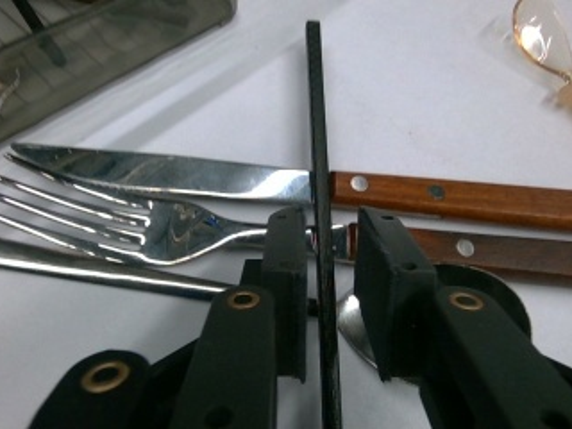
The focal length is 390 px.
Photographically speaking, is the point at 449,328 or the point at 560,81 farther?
the point at 560,81

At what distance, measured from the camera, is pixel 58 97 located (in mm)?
142

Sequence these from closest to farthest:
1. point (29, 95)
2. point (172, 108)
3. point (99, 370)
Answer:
point (99, 370), point (29, 95), point (172, 108)

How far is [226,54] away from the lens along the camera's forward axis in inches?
6.75

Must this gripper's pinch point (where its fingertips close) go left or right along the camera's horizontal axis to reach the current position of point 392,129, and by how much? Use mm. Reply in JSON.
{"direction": "right", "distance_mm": 31}

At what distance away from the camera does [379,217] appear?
0.096m

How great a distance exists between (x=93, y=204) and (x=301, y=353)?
9.0 cm

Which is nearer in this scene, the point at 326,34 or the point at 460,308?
the point at 460,308

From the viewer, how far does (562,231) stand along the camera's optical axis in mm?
137

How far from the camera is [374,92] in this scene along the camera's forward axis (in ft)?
0.553

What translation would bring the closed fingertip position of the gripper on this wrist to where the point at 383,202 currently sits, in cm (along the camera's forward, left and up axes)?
(1.8, -2.0, 1.1)

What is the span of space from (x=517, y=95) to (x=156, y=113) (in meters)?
0.160

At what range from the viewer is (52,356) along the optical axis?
0.355 feet

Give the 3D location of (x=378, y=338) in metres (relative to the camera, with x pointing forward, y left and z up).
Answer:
(0.081, -0.019, -0.026)

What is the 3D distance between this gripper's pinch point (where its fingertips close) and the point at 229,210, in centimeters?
3.9

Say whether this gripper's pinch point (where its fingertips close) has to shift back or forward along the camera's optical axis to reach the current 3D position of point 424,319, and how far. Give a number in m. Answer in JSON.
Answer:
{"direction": "back", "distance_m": 0.042}

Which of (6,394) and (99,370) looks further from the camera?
(6,394)

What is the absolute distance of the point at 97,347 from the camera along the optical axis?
11.0 cm

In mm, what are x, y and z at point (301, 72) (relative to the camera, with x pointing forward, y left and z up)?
(170, -7, 62)

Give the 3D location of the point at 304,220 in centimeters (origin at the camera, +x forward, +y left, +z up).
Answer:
(9.5, -0.5, -0.2)

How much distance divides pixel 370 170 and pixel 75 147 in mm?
106

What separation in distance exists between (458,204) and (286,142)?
0.219 ft

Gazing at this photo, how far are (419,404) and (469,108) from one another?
0.411 feet

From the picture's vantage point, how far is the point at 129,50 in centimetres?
15.1

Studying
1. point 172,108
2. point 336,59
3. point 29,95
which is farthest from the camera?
point 336,59

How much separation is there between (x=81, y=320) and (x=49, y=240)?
0.095 ft

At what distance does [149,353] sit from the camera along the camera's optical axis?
11.1cm
